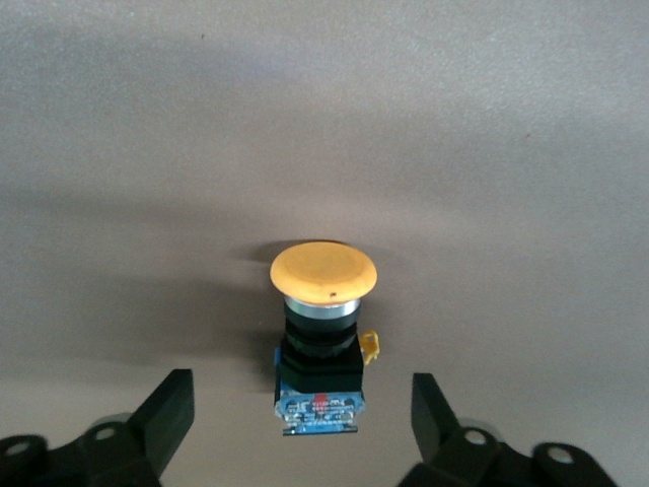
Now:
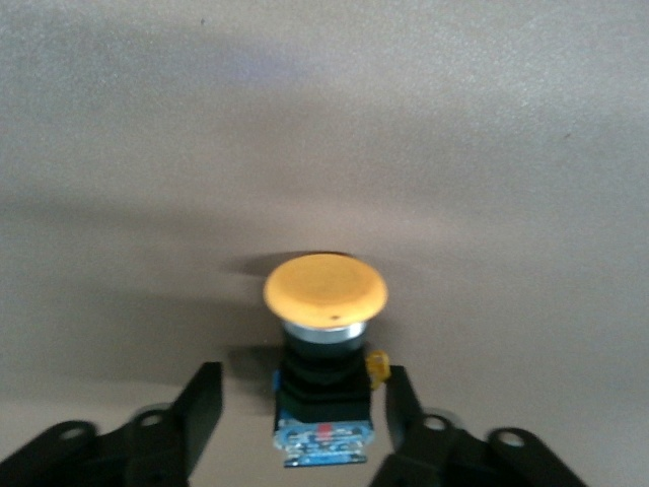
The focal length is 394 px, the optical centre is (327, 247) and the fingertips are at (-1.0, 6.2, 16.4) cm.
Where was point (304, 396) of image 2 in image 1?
[303, 368]
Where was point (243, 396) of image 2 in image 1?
[245, 374]
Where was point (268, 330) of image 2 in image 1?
[264, 314]
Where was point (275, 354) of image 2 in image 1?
[273, 335]
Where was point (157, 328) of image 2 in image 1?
[162, 311]
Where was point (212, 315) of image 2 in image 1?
[214, 299]
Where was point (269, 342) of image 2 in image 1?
[265, 326]
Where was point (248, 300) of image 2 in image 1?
[247, 285]
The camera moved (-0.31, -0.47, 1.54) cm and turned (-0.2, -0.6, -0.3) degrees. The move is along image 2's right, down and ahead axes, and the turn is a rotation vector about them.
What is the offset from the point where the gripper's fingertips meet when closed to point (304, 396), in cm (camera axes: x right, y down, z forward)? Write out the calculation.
Match in image 1: (303, 368)
Lens distortion: small
Without the rotation = (303, 368) rotated by (0.2, 0.6, 0.3) degrees = (307, 366)
Disparity in y = 366 - 396 = -30 px
Pixels from centre = 366 - 247 = 119 px
Depth = (focal length · move down - pixels from centre · move ahead) / disparity = (394 · (-0.47) - 119 · 1.54) / (-30) = (-185.18 - 183.26) / (-30) = -368.44 / (-30) = 12.3 cm
Right of the camera = (x - centre x) · depth / focal length = (304 - 327) · 12.3 / 394 = -0.7 cm
Down from the camera = (y - centre y) · depth / focal length = (396 - 247) · 12.3 / 394 = 4.7 cm
Offset = (right, down, depth) - fingertips = (-0.7, 4.7, 12.3) - (-1.0, 6.2, 16.4) = (0.3, -1.5, -4.1) cm
Is that point where the fingertips would close? no
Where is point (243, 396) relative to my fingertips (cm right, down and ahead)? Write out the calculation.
Match in image 1: (245, 374)
Lens distortion: small
Without the rotation = (245, 374) rotated by (0.2, 0.6, 0.3) degrees = (249, 372)
Disparity in y = 372 - 396 = -24 px
Pixels from centre = 372 - 247 = 125 px
Depth = (focal length · move down - pixels from centre · move ahead) / disparity = (394 · (-0.47) - 125 · 1.54) / (-24) = (-185.18 - 192.5) / (-24) = -377.68 / (-24) = 15.7 cm
Right of the camera = (x - centre x) · depth / focal length = (243 - 327) · 15.7 / 394 = -3.3 cm
Down from the camera = (y - centre y) · depth / focal length = (396 - 247) · 15.7 / 394 = 5.9 cm
Offset = (right, down, depth) - fingertips = (-3.3, 5.9, 15.7) - (-1.0, 6.2, 16.4) = (-2.3, -0.3, -0.7) cm
Is that point where the fingertips would close? maybe
